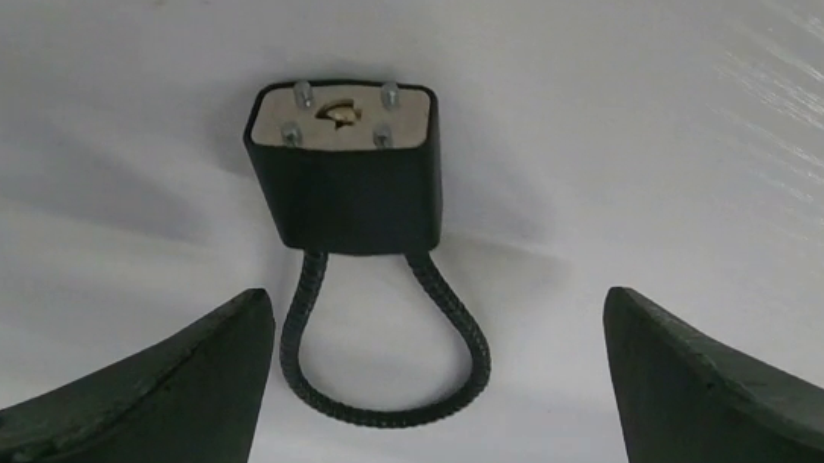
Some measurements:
> Please report the distance between the fingertips and the padlock at [348, 167].
A) 5 centimeters B) 47 centimeters C) 10 centimeters D) 22 centimeters
A
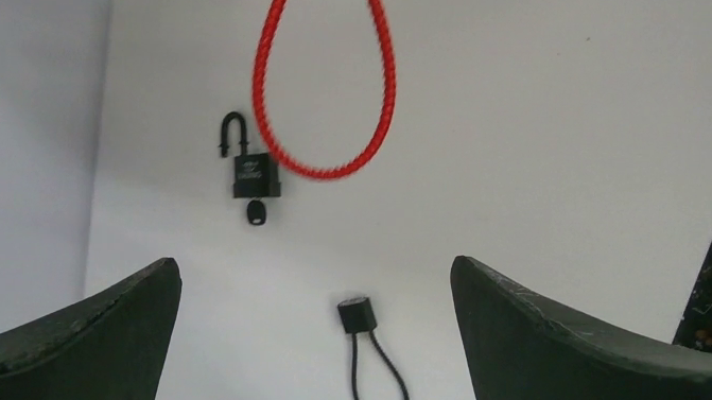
> Please report the distance between the fingertips and the black padlock at [254, 175].
A) 54 centimeters B) 23 centimeters C) 83 centimeters D) 36 centimeters
D
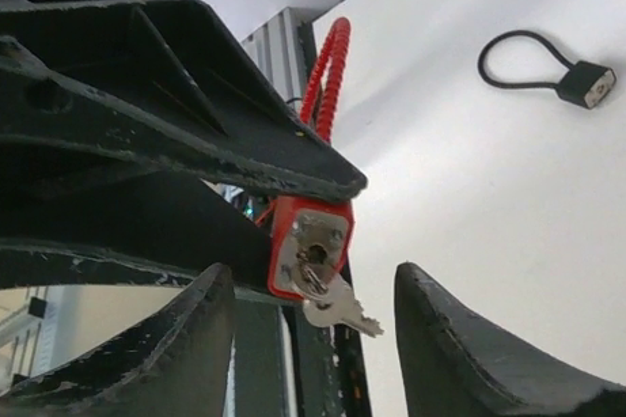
> Please report the distance between the fingertips and the lock at [311, 251]. Round it.
1 centimeter
